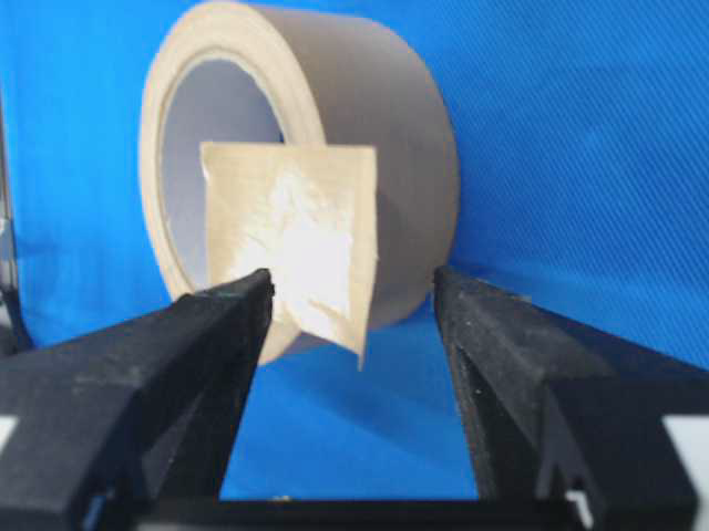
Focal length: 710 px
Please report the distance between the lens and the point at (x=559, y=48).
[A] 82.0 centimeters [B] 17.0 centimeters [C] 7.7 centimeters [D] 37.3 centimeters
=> [B] 17.0 centimeters
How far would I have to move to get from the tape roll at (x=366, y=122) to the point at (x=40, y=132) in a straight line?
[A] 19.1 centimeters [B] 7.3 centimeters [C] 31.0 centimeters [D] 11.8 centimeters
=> [C] 31.0 centimeters
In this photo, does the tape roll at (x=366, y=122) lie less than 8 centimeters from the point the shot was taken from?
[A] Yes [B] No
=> [B] No
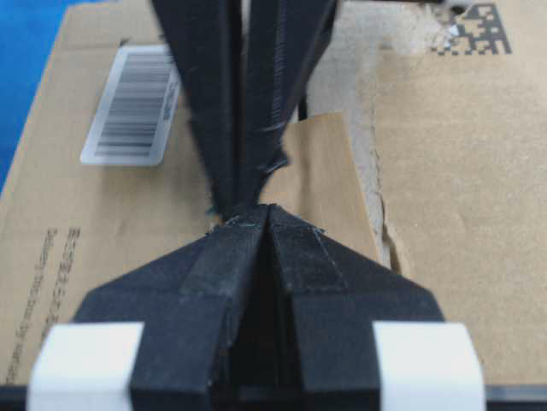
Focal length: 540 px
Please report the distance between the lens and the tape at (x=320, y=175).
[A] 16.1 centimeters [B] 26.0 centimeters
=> [A] 16.1 centimeters
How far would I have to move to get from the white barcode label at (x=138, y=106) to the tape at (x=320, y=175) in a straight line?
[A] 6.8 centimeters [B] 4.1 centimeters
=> [A] 6.8 centimeters
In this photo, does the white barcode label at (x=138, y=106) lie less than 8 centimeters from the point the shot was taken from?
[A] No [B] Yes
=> [A] No
